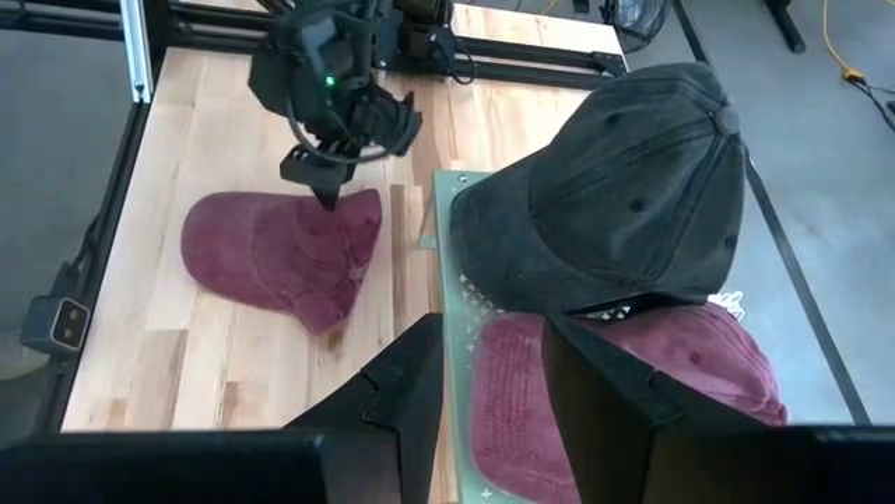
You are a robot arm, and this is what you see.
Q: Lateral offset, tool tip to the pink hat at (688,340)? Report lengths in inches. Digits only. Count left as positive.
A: -6.0
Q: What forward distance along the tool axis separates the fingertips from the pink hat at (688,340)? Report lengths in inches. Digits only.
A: 7.1
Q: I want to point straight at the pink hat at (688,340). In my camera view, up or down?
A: down
